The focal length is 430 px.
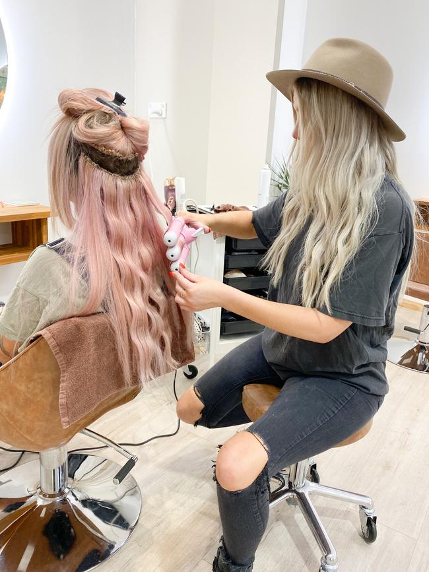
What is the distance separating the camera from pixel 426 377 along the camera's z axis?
226cm

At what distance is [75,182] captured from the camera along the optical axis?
3.06ft

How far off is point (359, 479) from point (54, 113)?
93.1 inches

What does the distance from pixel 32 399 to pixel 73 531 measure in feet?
1.85

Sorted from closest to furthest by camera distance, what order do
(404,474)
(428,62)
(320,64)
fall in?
(320,64), (404,474), (428,62)

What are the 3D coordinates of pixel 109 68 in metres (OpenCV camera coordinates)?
(-0.67, -1.40, 2.78)

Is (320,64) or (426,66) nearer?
(320,64)

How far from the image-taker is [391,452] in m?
1.69

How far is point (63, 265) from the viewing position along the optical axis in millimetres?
896

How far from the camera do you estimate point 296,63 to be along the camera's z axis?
2.44 meters

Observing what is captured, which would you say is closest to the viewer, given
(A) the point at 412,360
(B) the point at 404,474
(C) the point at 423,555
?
(C) the point at 423,555

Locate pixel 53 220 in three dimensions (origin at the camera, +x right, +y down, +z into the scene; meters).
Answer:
(-0.37, -0.15, 1.00)

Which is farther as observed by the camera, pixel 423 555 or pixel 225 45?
pixel 225 45

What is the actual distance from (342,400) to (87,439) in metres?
1.07

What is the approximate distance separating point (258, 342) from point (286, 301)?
0.25 metres

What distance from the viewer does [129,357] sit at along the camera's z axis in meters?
0.98

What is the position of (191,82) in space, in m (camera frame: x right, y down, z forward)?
(-0.15, -1.30, 2.74)

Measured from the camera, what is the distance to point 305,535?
1.30 m

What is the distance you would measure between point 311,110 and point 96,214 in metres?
0.56

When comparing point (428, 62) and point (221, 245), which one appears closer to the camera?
point (221, 245)

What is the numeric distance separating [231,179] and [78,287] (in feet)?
6.88

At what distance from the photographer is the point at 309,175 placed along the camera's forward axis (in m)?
1.06

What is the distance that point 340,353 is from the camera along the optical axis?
3.48 ft
